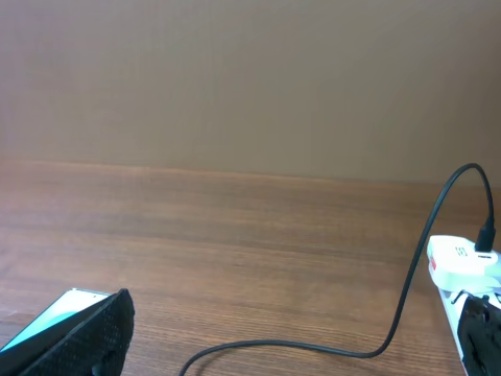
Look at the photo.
<question>how far sideways is the phone from the tool tip</question>
<answer>My estimate is 22.3 centimeters to the left.</answer>
